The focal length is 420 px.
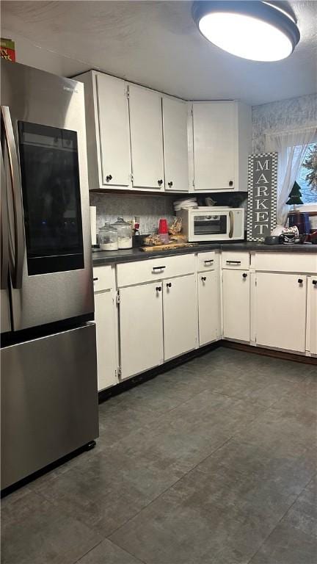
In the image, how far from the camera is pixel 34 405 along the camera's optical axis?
1870mm

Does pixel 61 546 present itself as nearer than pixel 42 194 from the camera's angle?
Yes

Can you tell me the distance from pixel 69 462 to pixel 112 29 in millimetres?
2280

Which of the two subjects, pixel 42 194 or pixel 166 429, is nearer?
pixel 42 194

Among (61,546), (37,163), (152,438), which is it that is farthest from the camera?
(152,438)

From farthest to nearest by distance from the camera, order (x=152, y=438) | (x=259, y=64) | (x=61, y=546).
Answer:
(x=259, y=64) > (x=152, y=438) > (x=61, y=546)

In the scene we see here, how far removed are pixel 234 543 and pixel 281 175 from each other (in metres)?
3.27

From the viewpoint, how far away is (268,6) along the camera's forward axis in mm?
2080

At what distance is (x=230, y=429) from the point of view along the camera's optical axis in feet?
7.69

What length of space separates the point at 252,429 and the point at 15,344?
1.37 m

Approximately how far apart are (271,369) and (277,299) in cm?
56

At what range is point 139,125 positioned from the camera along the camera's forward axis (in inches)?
128

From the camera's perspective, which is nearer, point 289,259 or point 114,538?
point 114,538

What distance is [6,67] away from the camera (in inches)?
65.9

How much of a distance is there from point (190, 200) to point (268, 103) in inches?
47.1

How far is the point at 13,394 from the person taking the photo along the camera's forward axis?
70.2 inches

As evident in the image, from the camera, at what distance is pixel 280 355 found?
350cm

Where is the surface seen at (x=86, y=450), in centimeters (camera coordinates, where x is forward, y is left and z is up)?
(216, 37, -87)

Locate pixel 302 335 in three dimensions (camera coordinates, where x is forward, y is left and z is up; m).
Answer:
(3.30, -1.13, -0.42)

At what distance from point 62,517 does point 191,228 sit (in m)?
2.66

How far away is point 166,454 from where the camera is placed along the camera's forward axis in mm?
2105

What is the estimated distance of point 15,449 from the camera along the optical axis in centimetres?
180

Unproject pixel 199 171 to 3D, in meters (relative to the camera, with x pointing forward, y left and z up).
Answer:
(3.82, -0.38, 1.00)
